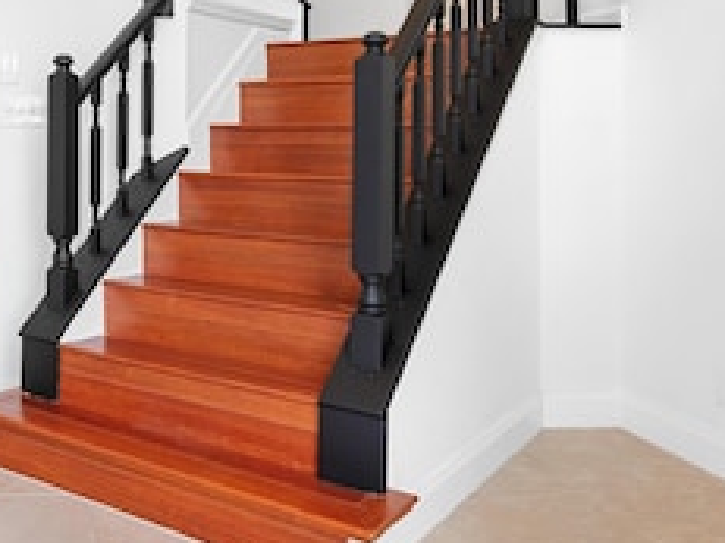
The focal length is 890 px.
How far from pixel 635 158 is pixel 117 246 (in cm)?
198

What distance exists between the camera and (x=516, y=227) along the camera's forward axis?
3.49 meters

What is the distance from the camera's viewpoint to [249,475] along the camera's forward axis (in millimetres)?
2656

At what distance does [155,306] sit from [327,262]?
63 centimetres

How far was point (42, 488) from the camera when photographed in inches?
113

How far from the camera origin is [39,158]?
11.5ft

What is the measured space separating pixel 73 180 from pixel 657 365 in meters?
2.22

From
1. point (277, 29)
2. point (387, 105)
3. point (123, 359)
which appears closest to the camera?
point (387, 105)

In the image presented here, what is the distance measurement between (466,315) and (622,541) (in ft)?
2.36

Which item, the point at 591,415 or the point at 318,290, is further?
the point at 591,415

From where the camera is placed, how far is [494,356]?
3.36 metres

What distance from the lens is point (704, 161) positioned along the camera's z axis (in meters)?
3.45

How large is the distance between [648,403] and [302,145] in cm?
155

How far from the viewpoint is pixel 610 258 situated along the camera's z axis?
3865 mm

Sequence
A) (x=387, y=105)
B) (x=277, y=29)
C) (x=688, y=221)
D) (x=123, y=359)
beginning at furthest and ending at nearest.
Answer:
(x=277, y=29)
(x=688, y=221)
(x=123, y=359)
(x=387, y=105)

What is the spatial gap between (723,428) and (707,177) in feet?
2.70

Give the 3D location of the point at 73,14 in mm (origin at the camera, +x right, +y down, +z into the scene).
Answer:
(-1178, -1062, 3476)

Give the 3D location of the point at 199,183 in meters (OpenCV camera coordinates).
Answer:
(-0.65, -0.35, 3.55)

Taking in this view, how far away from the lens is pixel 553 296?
381 cm

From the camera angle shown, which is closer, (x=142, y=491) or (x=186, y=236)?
(x=142, y=491)

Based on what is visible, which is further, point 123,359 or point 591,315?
point 591,315

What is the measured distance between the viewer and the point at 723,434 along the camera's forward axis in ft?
11.5

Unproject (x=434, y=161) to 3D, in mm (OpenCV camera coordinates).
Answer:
(211, -366, 3048)
